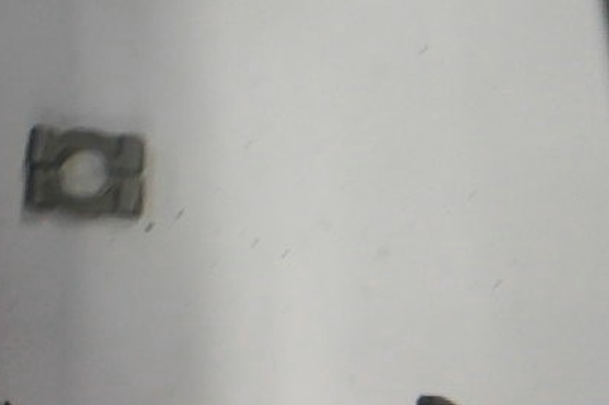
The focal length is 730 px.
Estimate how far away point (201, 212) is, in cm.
33.0
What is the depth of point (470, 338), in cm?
31.1
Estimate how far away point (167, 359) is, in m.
0.32
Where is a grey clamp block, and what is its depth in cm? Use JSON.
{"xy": [119, 197], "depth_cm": 32.2}
